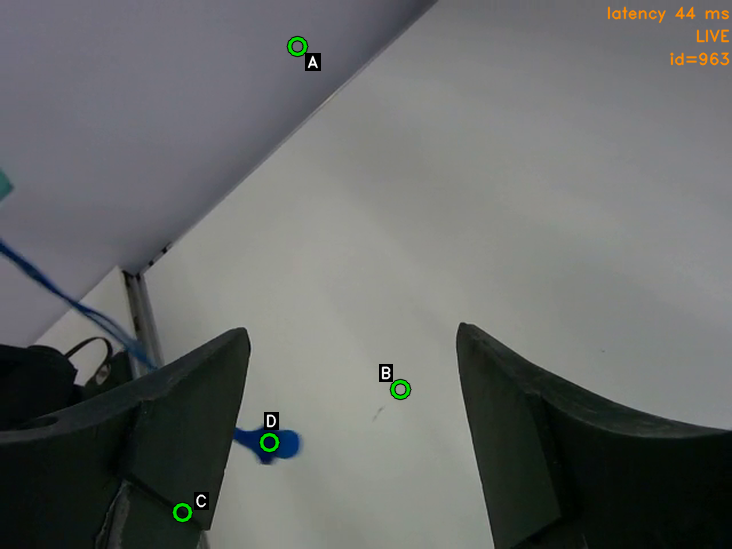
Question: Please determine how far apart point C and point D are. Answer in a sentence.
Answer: A string stretched from point C to point D would measure 32.7 centimeters.

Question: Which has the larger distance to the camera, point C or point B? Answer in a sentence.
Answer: Between point C and point B, the one lying at greater depth is point B.

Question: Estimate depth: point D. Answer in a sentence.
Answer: Seen from the camera, point D lies at a depth of 40.4 centimeters.

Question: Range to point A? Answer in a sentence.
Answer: The distance between the lens and point A is 64.8 centimeters.

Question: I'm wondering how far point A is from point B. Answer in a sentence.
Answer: As the crow flies, point B to point A is 52.5 centimeters.

